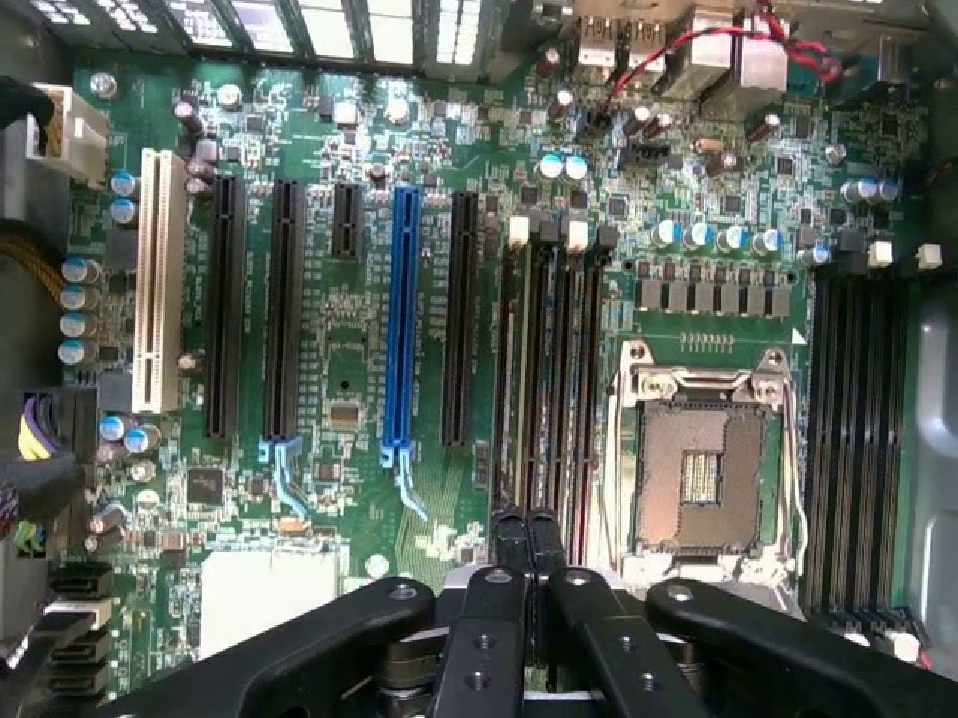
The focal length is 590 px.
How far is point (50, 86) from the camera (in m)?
0.18
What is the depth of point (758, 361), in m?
0.23
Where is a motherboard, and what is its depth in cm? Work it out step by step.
Position in the image: (383, 313)
Edges: (66, 374), (810, 374)
Apparent span = 810 - 66 = 744 px
Real span ≈ 27.4 cm
Depth = focal length * real span / apparent span = 590 * 27.4 / 744 = 21.7 cm
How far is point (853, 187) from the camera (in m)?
0.23
